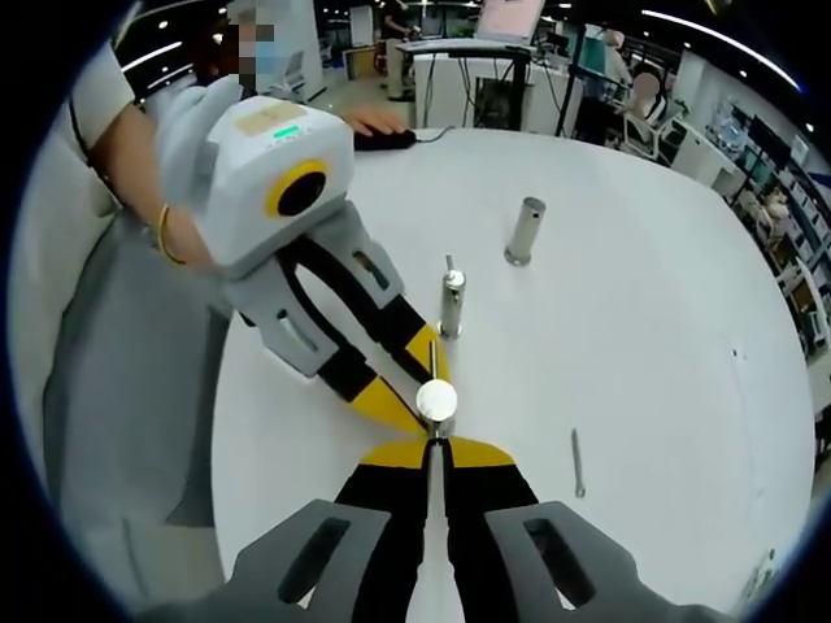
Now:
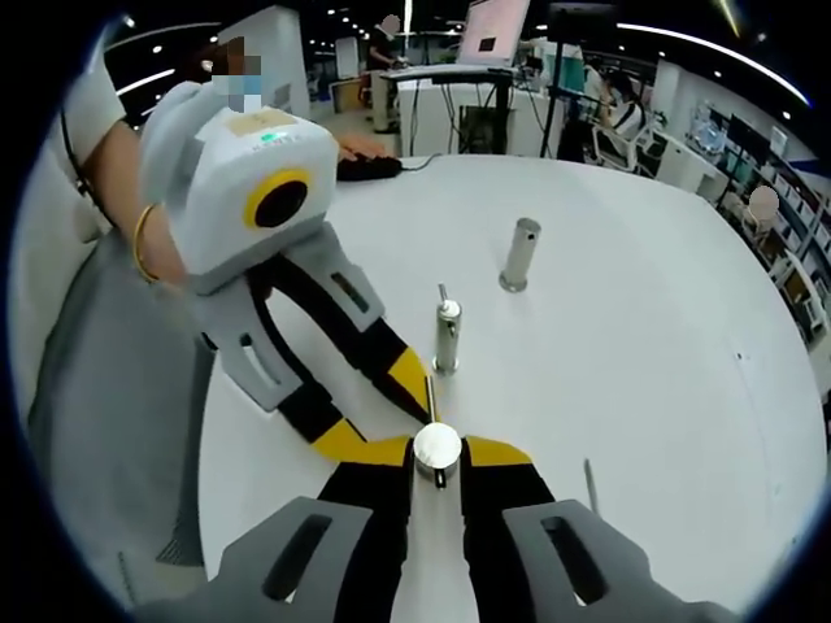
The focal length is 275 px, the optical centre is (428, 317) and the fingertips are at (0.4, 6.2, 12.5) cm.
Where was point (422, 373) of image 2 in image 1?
[429, 338]
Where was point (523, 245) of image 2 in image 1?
[528, 222]
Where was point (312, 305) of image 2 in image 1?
[335, 281]
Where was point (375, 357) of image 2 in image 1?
[394, 334]
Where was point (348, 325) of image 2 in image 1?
[368, 301]
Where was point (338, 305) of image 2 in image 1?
[359, 283]
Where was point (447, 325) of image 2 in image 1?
[451, 293]
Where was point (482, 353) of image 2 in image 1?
[483, 321]
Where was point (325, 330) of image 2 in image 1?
[347, 304]
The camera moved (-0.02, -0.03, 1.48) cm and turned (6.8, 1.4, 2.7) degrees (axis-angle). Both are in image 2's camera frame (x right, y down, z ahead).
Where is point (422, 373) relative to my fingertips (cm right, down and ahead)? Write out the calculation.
In image 1: (429, 338)
Lens distortion: small
Without the rotation = (429, 338) rotated by (-6.8, -1.4, -2.7) degrees = (424, 371)
Disparity in x = 424 - 422 = 2 px, too small to triangulate
Depth: about 14.6 cm
Right of the camera = (x - centre x) * depth / focal length = (422 - 428) * 14.6 / 275 = -0.3 cm
Down from the camera = (y - centre y) * depth / focal length = (373 - 317) * 14.6 / 275 = 3.0 cm
Offset = (right, down, depth) - fingertips = (-0.3, 3.0, 14.6) - (0.4, 6.2, 12.5) = (-0.7, -3.2, 2.1) cm
Is that point where the fingertips would close? no
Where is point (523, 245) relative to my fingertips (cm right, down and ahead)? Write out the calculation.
In image 1: (528, 222)
Lens distortion: small
Without the rotation = (528, 222) rotated by (-6.8, -1.4, -2.7) degrees = (514, 254)
Disparity in x = 514 - 523 = -9 px, too small to triangulate
Depth: about 19.6 cm
Right of the camera: about 7.2 cm
Down from the camera: about -5.5 cm
Offset = (right, down, depth) - fingertips = (7.2, -5.5, 19.6) - (0.4, 6.2, 12.5) = (6.8, -11.7, 7.1) cm
Is that point where the fingertips would close? no
